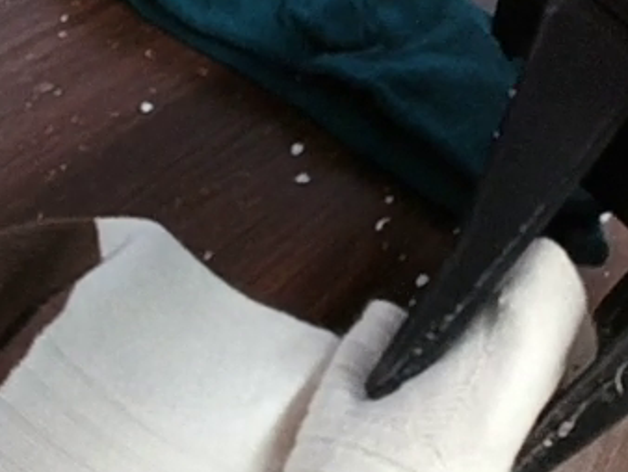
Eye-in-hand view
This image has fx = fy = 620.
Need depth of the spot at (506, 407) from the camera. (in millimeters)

95mm

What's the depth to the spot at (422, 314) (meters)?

0.103m

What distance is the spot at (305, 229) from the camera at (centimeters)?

15.4cm

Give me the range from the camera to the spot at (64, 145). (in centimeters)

14.2cm

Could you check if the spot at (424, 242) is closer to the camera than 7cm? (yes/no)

no

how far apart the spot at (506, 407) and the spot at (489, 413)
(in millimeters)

3mm

